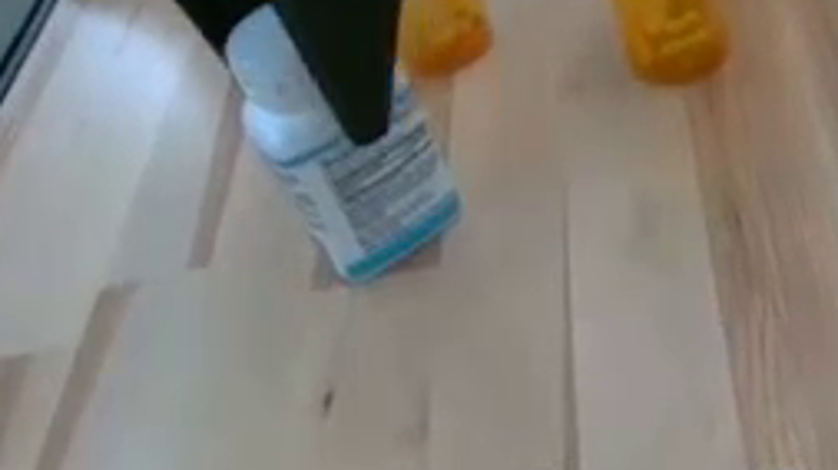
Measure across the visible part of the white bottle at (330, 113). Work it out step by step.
Real size ≈ 8.8 cm
Edge pixels: (263, 10), (418, 249)
Apparent size = √((418 - 263)² + (249 - 10)²) = 285 px
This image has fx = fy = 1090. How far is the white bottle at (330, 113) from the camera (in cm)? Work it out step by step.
Depth = focal length · real size / apparent size = 1090 · 8.8 / 285 = 33.7 cm
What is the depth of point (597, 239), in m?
0.345
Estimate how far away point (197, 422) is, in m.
0.339
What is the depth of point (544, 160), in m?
0.380
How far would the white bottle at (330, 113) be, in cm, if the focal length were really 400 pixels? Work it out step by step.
Depth = focal length · real size / apparent size = 400 · 8.8 / 285 = 12.4 cm
